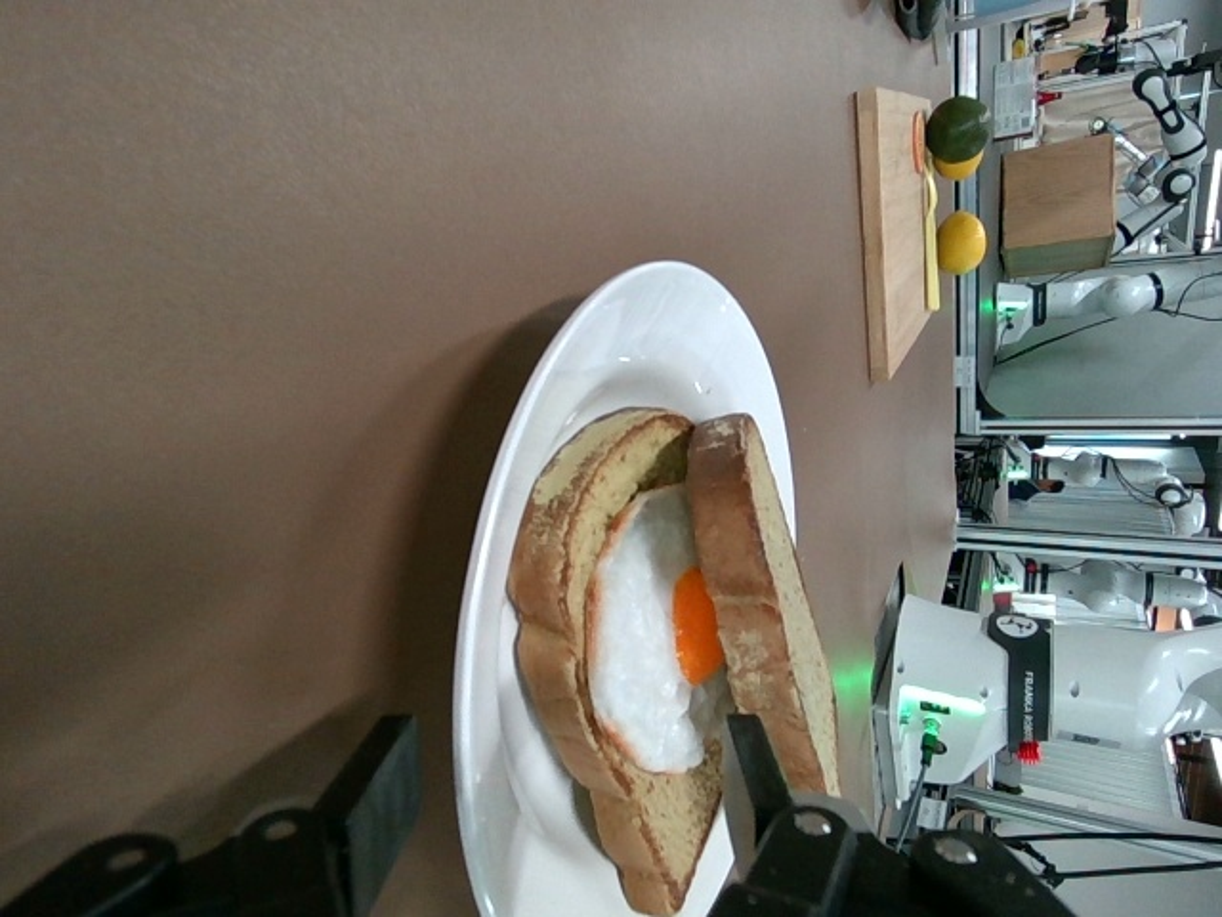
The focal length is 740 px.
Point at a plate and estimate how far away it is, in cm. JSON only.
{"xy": [663, 339], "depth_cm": 24.4}
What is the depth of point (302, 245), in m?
0.150
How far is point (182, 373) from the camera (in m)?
0.129
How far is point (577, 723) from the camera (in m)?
0.204
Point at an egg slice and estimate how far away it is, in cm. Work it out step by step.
Position in the image: (655, 660)
Opposite edges: (626, 508), (674, 773)
Size in pixels = √((674 − 626)² + (773 − 508)²) = 269 px
Real size ≈ 8.3 cm
Distance = focal length × real size ÷ size in pixels = 740 × 8.3 ÷ 269 = 22.8 cm
